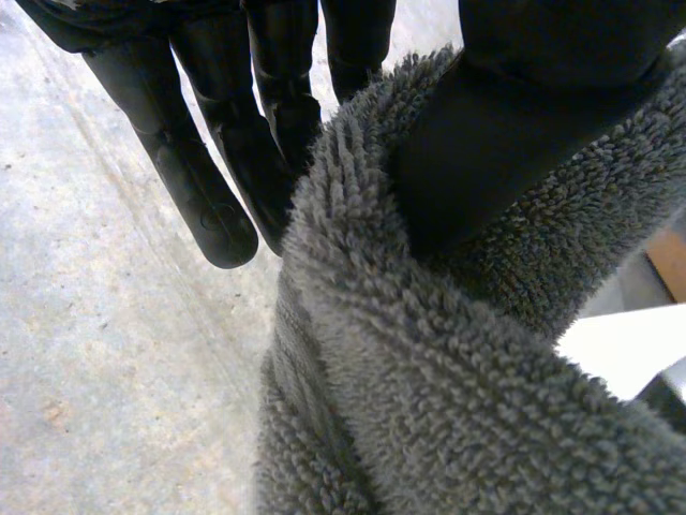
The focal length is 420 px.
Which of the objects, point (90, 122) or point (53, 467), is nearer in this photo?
point (53, 467)

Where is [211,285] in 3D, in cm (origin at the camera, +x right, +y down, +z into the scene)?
(-23.8, 4.5, 75.6)

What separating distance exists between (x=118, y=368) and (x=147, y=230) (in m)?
0.236

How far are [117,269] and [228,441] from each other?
13.50 inches

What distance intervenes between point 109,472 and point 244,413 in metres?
0.213

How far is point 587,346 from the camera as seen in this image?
2.595 feet

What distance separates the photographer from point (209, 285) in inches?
29.69

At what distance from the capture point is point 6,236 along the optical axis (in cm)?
65.0

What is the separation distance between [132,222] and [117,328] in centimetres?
18.4

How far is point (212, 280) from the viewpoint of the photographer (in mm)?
759

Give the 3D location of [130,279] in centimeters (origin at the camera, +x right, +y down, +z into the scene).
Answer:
(-36.0, 3.1, 70.5)

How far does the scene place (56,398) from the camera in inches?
24.56

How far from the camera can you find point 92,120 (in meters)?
0.744

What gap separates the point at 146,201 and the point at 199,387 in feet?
1.118

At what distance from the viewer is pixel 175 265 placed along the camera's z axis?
2.426ft

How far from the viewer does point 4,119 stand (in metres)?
0.689

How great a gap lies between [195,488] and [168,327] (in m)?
0.261

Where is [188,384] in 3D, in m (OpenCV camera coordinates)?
(-0.260, 0.206, 0.700)

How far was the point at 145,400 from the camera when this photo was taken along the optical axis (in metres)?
0.669

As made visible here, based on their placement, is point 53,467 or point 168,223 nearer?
point 53,467
